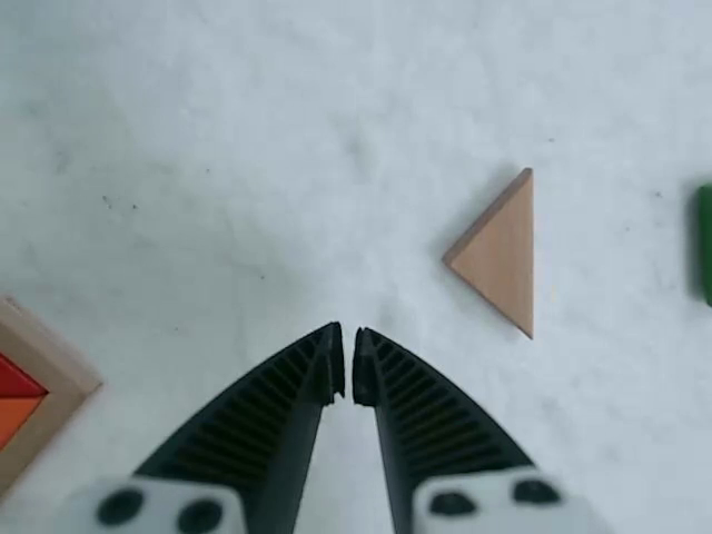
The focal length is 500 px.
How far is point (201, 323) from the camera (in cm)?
15.6
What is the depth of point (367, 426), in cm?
16.1
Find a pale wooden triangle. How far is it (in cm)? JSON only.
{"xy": [501, 254], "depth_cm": 13.9}
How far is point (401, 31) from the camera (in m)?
0.132
